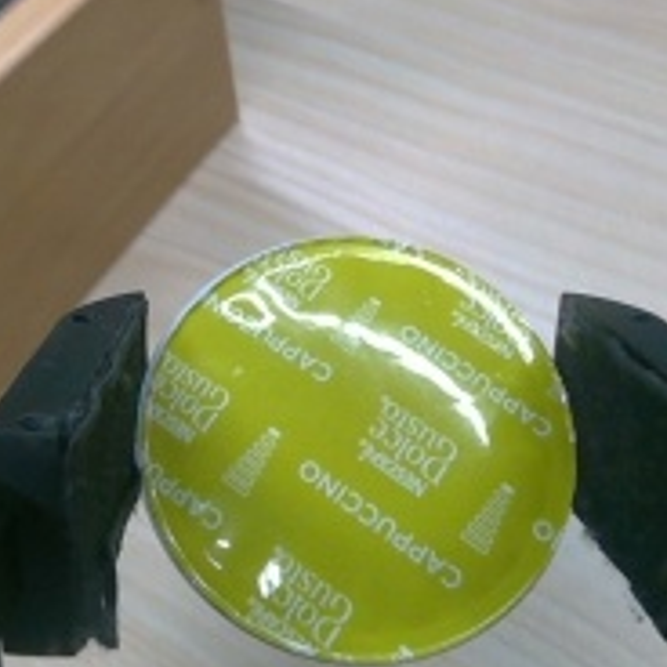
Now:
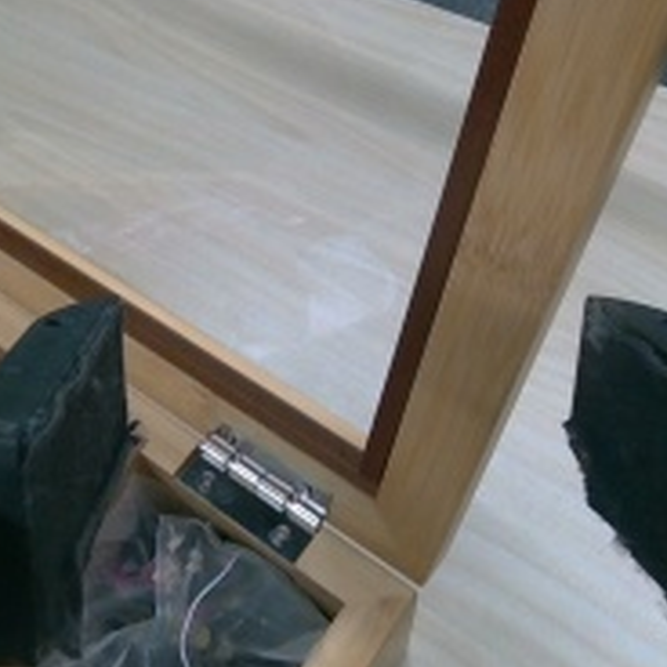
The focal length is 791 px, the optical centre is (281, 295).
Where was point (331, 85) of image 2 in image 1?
out of view
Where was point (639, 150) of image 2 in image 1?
out of view
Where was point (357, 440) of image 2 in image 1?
out of view
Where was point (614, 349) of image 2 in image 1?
on the gripper
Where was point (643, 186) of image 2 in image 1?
out of view
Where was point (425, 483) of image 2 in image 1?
out of view
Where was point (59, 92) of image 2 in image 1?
out of view
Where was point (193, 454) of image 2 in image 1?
out of view
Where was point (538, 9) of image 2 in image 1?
out of view
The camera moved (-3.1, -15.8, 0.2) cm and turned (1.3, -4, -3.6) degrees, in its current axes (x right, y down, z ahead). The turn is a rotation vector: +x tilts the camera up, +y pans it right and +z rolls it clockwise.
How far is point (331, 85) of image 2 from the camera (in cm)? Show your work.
In image 1: out of view, so can't triangulate
Estimated depth: about 38.7 cm
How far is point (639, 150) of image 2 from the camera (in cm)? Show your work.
In image 1: out of view, so can't triangulate
Estimated depth: about 34.6 cm
